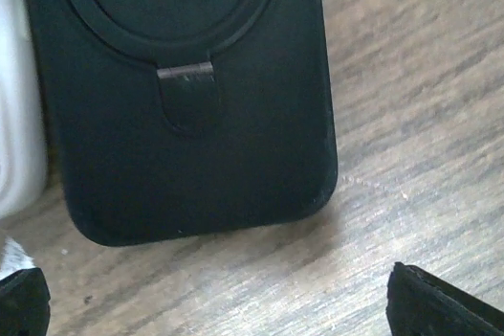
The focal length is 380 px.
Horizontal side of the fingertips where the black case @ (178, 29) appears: left
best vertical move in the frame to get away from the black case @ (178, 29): down
